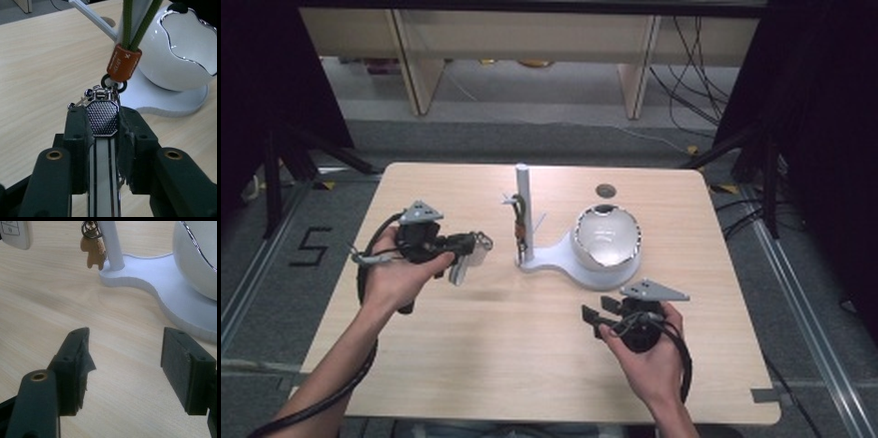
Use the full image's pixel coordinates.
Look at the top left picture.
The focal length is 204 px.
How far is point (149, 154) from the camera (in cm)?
7.4
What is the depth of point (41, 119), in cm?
28.6
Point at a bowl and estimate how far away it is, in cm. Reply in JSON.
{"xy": [168, 56], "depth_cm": 26.4}
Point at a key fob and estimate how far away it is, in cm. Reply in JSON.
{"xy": [102, 119], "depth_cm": 10.8}
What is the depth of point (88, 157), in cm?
8.9
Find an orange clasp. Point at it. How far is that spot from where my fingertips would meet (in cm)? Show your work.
Where the fingertips would meet: pixel (102, 122), depth ≈ 11.4 cm
Orange clasp: pixel (123, 63), depth ≈ 18.1 cm
Forward = object depth - fingertip depth = 18.1 - 11.4 = 6.7 cm
Right of the fingertips ≈ 2.5 cm
Down from the fingertips ≈ -4.8 cm
Distance = √(forward² + right² + down²) = √(6.7² + 2.5² + (-4.8)²) = 8.6 cm
